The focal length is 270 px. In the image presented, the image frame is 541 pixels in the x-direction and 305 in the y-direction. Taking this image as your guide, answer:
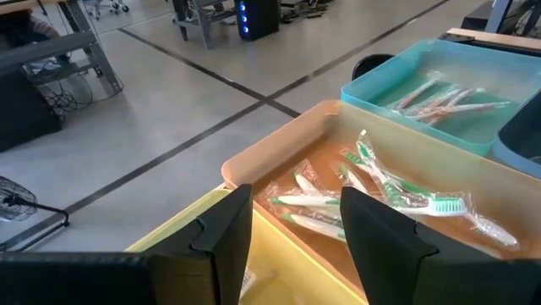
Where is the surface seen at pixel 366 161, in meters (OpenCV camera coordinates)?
(0.114, 0.008, 0.332)

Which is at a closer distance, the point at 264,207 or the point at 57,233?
the point at 264,207

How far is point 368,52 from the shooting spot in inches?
109.19

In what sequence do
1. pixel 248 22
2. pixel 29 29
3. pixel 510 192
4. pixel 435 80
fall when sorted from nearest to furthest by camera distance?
pixel 510 192, pixel 435 80, pixel 29 29, pixel 248 22

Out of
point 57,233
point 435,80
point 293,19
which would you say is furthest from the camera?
point 293,19

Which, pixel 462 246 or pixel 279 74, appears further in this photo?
pixel 279 74

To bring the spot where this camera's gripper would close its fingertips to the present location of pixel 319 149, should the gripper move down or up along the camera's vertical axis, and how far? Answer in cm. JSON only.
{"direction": "up", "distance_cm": 2.6}

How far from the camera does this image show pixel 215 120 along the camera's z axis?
6.749 feet

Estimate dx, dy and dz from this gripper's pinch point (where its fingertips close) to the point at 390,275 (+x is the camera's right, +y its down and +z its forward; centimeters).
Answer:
(2.1, 1.2, -3.9)

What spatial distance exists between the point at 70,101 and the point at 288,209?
113.49 inches

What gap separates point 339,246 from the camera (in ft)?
0.866

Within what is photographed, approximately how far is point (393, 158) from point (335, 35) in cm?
333.7

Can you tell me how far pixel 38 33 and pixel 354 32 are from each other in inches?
125.44

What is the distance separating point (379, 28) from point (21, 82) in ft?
11.683

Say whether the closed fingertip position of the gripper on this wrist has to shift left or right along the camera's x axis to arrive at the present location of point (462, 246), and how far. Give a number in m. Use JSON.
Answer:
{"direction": "right", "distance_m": 0.033}

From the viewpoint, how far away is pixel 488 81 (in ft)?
1.455

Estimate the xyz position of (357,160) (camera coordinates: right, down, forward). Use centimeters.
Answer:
(10.7, 0.7, 34.5)

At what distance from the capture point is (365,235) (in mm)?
83

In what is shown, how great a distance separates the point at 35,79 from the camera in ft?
7.189

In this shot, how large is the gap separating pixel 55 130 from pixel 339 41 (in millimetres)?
2885

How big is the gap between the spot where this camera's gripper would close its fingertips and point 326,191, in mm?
207

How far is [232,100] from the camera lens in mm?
2281

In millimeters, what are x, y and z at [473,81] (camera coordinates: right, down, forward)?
(342, -124, 459)

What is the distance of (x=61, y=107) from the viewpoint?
2.411 m

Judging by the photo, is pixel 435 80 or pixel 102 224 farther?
pixel 102 224

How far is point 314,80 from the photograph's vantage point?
2.416m

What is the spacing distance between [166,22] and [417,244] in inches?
200.26
